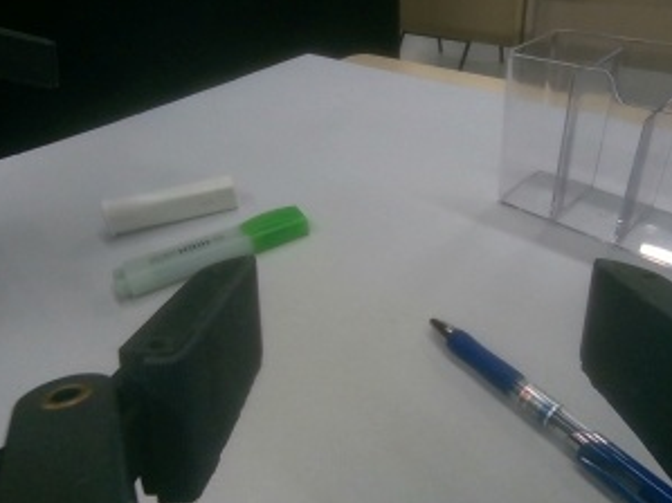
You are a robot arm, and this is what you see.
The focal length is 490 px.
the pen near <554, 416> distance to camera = 0.190 m
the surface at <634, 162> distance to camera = 0.247 m
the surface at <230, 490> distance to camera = 0.193 m
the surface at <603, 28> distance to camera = 1.482 m
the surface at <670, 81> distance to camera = 0.261 m
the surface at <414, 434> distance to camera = 0.202 m
